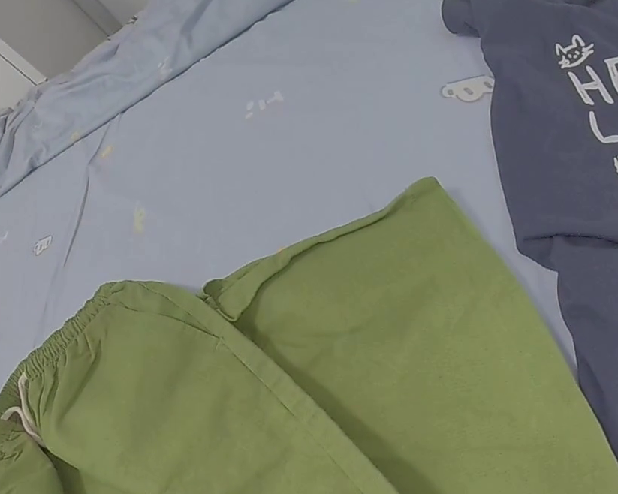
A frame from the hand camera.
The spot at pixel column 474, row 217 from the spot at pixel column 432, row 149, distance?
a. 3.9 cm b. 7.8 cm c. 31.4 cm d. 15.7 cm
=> b
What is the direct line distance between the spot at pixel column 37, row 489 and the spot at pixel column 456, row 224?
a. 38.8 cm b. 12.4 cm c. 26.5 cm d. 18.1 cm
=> a
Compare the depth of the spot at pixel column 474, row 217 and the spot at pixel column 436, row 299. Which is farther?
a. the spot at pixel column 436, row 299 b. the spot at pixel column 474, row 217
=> b
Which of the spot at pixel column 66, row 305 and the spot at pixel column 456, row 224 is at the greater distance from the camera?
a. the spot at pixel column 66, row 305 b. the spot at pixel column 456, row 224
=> a
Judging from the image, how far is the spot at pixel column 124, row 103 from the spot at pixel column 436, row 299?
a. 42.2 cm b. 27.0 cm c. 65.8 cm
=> c
